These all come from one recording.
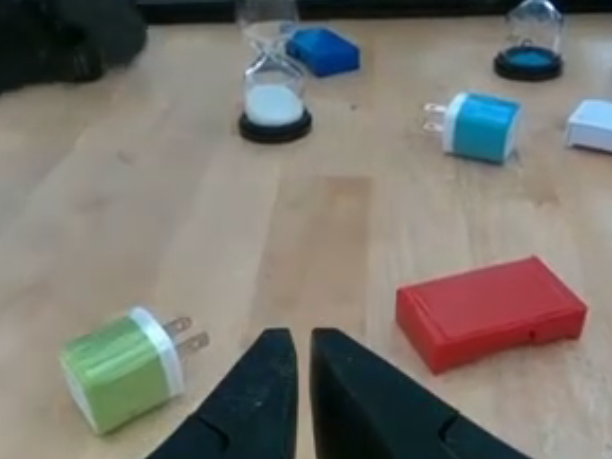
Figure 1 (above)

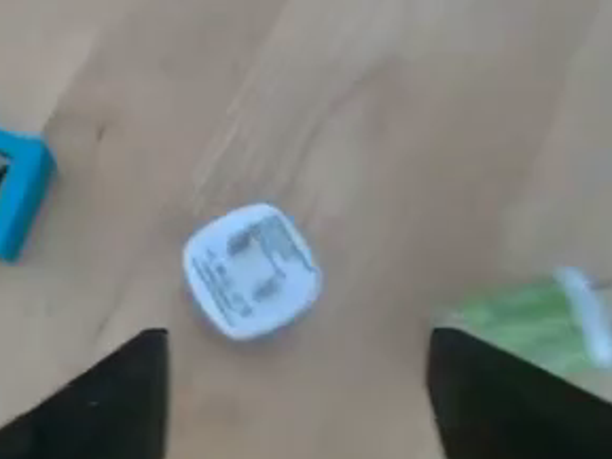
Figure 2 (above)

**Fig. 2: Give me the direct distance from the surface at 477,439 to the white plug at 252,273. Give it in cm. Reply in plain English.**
The real-world distance between the surface at 477,439 and the white plug at 252,273 is approximately 9cm.

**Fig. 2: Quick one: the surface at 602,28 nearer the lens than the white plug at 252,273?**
no

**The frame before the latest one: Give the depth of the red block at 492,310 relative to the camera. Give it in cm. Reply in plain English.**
The red block at 492,310 sits 26cm from the camera.

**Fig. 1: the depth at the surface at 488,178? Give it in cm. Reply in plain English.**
The photo places the surface at 488,178 at a depth of 37cm.

